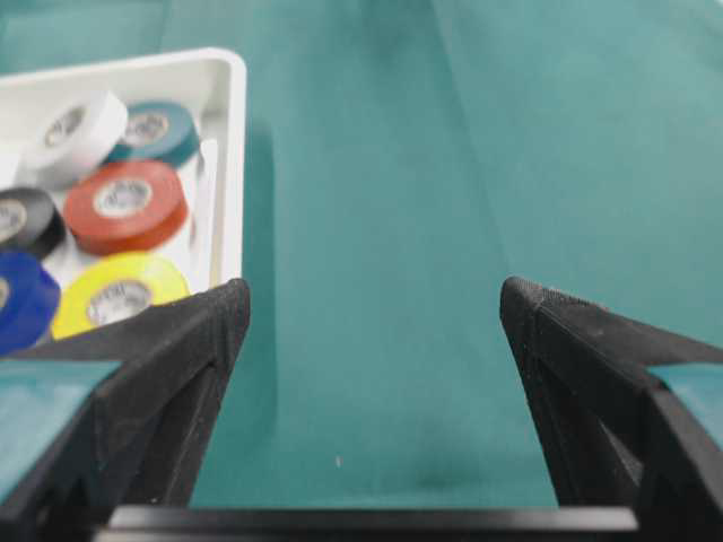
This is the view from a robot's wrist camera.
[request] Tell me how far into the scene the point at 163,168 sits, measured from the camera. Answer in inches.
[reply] 18.5 inches, roughly.
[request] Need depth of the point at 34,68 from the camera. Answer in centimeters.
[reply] Depth: 62.4 centimeters.
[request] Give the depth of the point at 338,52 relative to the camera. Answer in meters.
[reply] The camera is 0.597 meters from the point at 338,52.
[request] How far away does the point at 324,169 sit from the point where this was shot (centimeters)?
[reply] Approximately 49.0 centimeters.
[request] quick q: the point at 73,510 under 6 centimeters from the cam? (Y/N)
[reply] N
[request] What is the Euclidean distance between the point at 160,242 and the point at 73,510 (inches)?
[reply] ~14.5 inches
